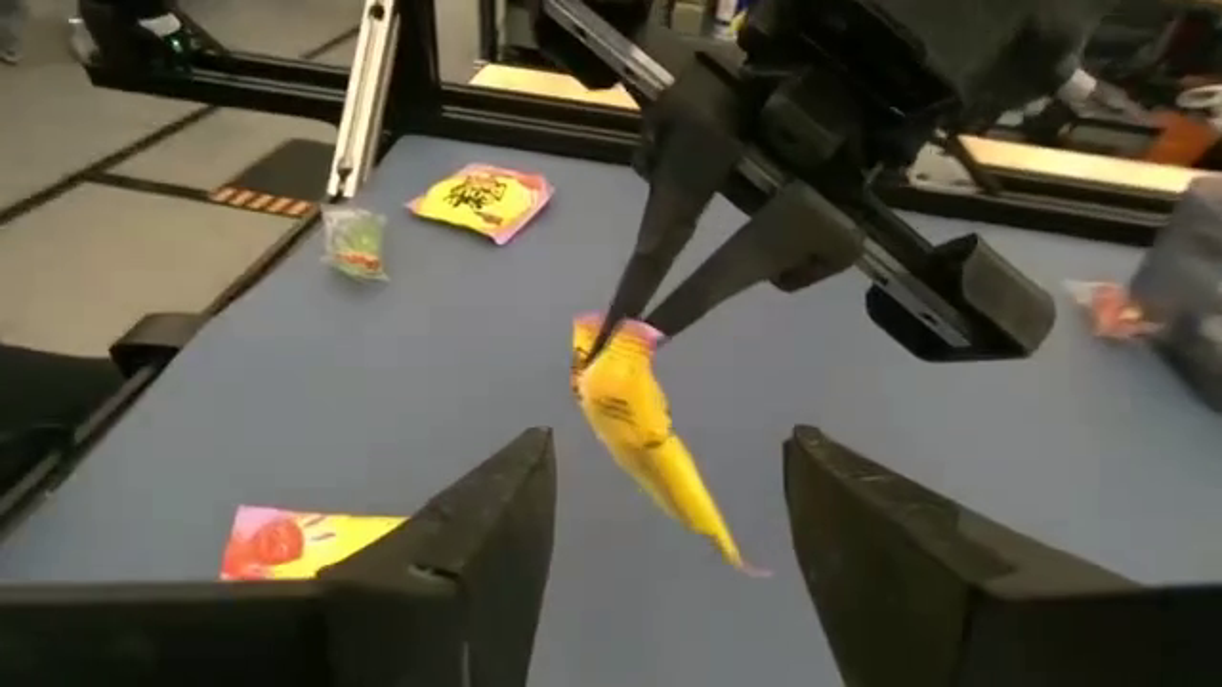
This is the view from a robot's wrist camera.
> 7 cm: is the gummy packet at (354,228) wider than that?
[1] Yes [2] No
2
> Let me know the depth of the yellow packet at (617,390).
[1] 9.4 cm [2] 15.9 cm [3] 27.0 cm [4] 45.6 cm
2
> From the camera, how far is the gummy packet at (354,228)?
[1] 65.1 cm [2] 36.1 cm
2
